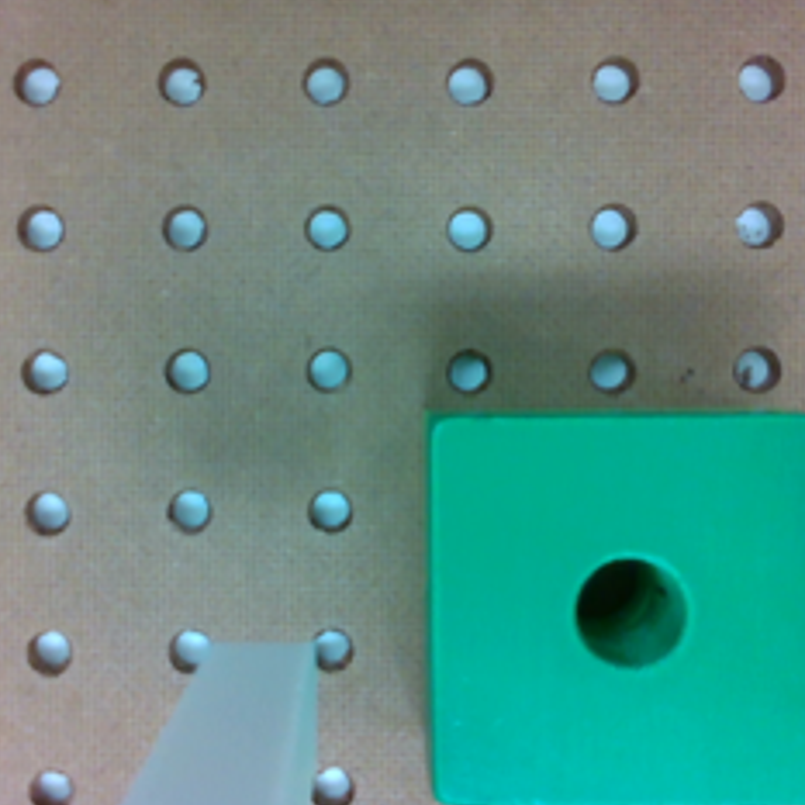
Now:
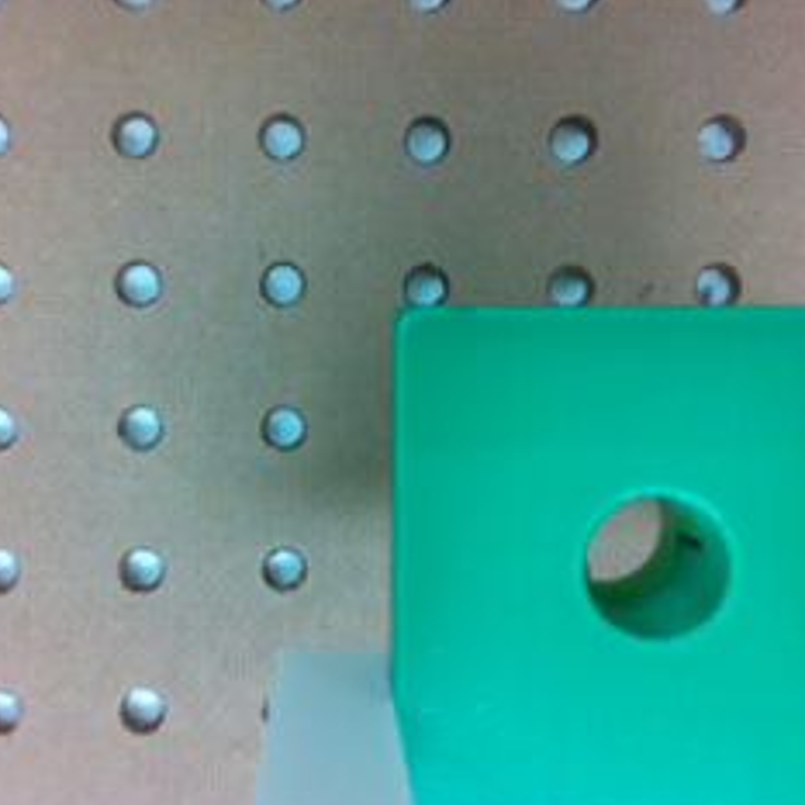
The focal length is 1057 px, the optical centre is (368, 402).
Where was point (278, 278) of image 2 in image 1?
[323, 364]
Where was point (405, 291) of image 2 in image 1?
[449, 376]
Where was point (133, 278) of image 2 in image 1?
[182, 365]
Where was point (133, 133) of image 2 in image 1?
[182, 225]
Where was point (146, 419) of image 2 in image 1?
[195, 502]
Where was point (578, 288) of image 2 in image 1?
[619, 370]
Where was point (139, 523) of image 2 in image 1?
[189, 605]
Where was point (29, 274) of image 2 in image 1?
[82, 363]
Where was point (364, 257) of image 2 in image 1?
[408, 343]
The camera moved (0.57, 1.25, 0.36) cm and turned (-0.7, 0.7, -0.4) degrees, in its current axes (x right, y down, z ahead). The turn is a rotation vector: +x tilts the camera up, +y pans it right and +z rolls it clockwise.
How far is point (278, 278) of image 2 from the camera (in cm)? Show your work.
In image 1: (323, 364)
Lens distortion: small
With the camera's turn undone = (323, 364) rotated by (0.7, -0.7, 0.4) degrees = (310, 351)
Parallax in y = 351 − 278 = 73 px
Pixels from centre = 351 − 402 = -51 px
Depth = (focal length × move down − pixels from centre × move ahead) ÷ parallax = (1057 × 1.25 − (-51) × 0.36) ÷ 73 = (1321.25 − (-18.36)) ÷ 73 = 1339.61 ÷ 73 = 18.4 cm
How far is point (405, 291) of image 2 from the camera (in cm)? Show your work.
In image 1: (449, 376)
Lens distortion: small
With the camera's turn undone = (449, 376) rotated by (0.7, -0.7, 0.4) degrees = (436, 364)
Parallax in y = 364 − 291 = 73 px
Pixels from centre = 364 − 402 = -38 px
Depth = (focal length × move down − pixels from centre × move ahead) ÷ parallax = (1057 × 1.25 − (-38) × 0.36) ÷ 73 = (1321.25 − (-13.68)) ÷ 73 = 1334.93 ÷ 73 = 18.3 cm
